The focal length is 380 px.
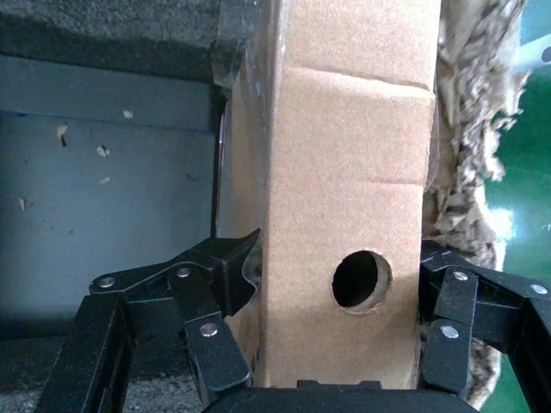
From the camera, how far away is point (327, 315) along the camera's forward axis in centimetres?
11.3

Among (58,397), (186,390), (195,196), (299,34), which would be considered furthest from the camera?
(195,196)

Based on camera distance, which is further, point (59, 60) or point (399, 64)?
point (59, 60)

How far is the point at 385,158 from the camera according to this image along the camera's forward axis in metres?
0.113

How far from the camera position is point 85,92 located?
29.7 cm

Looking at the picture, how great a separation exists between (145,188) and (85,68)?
102mm

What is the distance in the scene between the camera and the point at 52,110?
29.2 cm

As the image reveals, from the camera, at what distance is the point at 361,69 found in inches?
4.29

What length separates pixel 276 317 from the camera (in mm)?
111

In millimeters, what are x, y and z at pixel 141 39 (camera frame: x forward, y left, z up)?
(243, 84, 106)

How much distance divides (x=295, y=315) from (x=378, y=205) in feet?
0.137

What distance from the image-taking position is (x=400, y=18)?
4.32 inches

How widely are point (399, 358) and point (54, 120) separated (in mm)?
310

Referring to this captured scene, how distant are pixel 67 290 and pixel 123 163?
11.6 cm

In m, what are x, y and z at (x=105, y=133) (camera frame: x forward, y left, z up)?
(0.318, 0.140, 0.060)

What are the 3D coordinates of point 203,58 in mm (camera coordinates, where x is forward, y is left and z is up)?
(265, 50, 103)

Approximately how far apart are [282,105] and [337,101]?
1.6 cm

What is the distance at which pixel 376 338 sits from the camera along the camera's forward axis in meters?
0.117

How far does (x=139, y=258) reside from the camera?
1.097ft

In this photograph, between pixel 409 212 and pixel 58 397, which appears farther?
pixel 409 212

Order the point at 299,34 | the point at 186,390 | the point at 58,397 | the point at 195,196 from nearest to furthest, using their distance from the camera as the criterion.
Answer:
the point at 58,397, the point at 299,34, the point at 186,390, the point at 195,196

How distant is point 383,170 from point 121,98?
0.258 meters

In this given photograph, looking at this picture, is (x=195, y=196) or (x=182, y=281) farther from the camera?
(x=195, y=196)
